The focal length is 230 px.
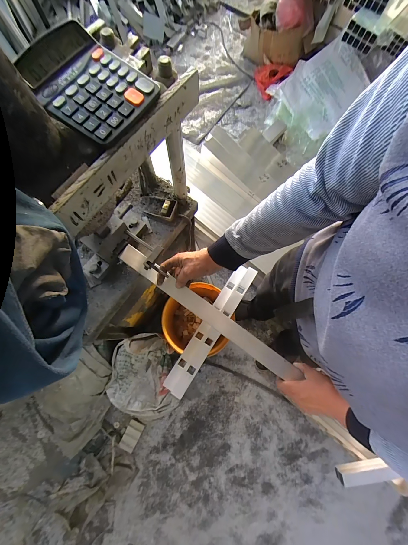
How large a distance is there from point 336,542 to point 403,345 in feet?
4.747

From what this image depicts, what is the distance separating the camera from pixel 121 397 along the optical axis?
0.951 meters

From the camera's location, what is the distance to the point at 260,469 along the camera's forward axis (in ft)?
3.492

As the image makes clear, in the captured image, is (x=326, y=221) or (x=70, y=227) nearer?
(x=70, y=227)

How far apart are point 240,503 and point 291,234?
1258 mm

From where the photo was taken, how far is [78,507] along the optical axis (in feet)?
3.230

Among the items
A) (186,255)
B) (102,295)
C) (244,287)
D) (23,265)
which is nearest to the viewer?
(23,265)

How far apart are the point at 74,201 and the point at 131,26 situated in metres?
2.169

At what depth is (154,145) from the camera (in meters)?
0.335

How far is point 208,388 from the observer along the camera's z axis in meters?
1.156

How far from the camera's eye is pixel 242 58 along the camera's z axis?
1.783 m

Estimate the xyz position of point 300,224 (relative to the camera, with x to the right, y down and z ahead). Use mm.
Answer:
(163, -81, 389)

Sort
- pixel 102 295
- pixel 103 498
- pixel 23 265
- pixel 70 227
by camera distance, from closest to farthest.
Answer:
pixel 23 265 → pixel 70 227 → pixel 102 295 → pixel 103 498

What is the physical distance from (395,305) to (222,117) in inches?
68.36

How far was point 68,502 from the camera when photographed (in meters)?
0.986

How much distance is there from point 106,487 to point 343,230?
1370mm

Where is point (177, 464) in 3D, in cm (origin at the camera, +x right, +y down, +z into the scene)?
(-12.2, 89.5, 107.1)

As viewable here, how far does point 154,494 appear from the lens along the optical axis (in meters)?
1.037

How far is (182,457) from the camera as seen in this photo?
3.533 ft

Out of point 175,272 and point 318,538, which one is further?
point 318,538

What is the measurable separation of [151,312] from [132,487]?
2.579ft

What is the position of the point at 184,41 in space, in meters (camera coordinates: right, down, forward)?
(-0.145, -1.720, 1.709)
